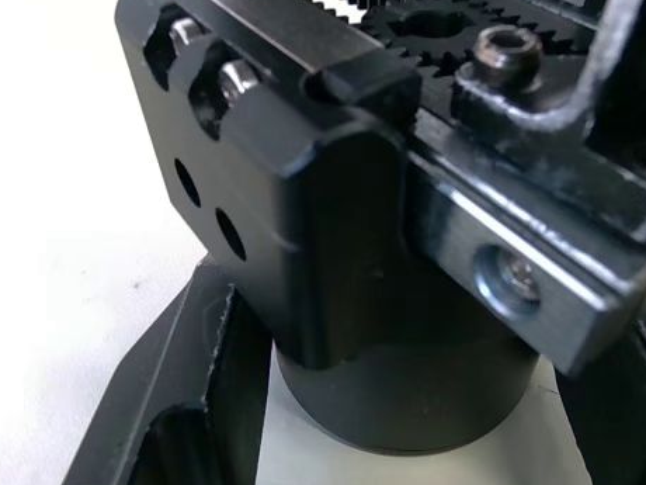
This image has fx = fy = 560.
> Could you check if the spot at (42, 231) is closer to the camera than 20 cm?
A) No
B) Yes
B
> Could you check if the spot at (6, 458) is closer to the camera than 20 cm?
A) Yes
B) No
A
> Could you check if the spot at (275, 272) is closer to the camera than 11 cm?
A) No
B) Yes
B
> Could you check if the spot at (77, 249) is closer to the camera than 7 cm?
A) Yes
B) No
B
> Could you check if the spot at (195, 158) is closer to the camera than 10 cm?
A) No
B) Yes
B
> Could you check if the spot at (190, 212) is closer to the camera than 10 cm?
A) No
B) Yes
B
